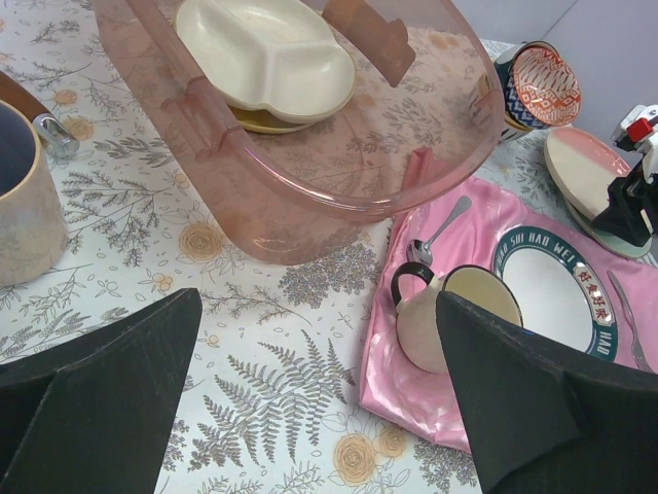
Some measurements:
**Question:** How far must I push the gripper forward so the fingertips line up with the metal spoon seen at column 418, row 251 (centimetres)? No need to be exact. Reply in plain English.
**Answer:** The approach-axis offset between the TCP and the metal spoon seen at column 418, row 251 is 21 cm.

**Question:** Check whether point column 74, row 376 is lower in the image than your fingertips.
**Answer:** Yep.

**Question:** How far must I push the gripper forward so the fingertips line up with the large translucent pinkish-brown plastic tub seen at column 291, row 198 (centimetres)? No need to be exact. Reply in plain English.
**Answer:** The approach-axis offset between the TCP and the large translucent pinkish-brown plastic tub seen at column 291, row 198 is 10 cm.

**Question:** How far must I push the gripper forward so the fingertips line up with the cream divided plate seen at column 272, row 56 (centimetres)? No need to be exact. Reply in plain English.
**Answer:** The approach-axis offset between the TCP and the cream divided plate seen at column 272, row 56 is 38 cm.

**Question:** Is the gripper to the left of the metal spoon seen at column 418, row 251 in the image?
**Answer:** Yep

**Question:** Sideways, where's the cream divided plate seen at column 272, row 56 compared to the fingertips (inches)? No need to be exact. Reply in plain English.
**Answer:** The lateral shift required before the jaws line up with the cream divided plate seen at column 272, row 56 is 2 in to the left.

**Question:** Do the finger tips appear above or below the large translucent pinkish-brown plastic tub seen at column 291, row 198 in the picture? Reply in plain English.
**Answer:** In the picture, the finger tips are below the large translucent pinkish-brown plastic tub seen at column 291, row 198.

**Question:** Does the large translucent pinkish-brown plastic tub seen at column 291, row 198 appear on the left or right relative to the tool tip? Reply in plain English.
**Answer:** The large translucent pinkish-brown plastic tub seen at column 291, row 198 lies to the gripper's left.

